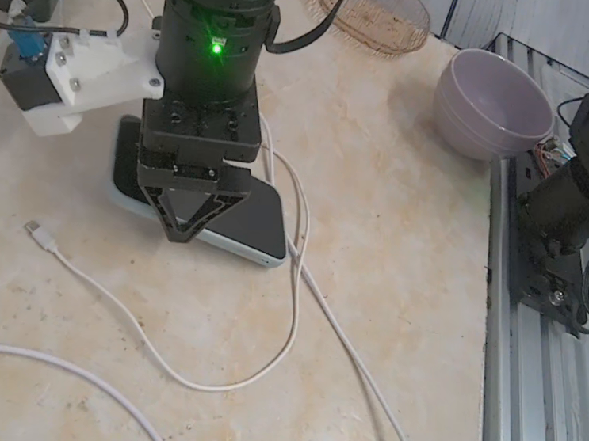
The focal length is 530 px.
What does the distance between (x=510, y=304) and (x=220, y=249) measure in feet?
0.838

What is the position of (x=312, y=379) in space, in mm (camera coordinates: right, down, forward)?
(9, 101, 369)

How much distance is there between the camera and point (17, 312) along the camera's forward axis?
299mm

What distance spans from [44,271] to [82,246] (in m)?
0.030

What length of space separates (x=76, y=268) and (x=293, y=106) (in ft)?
0.864

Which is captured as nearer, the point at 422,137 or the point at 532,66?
the point at 422,137

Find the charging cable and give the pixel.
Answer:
(44,234)

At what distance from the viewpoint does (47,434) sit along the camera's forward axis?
275 millimetres

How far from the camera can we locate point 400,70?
61.4 centimetres

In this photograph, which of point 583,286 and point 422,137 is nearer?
point 583,286

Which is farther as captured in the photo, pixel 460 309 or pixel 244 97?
pixel 460 309

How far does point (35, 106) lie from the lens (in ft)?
0.892

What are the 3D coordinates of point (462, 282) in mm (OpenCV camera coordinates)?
(133, 49, 482)

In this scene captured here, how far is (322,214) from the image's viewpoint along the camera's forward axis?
45.4 cm

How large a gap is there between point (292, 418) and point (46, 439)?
15.3cm

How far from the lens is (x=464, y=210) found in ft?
1.756

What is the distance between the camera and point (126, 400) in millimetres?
302

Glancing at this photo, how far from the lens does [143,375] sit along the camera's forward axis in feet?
1.037
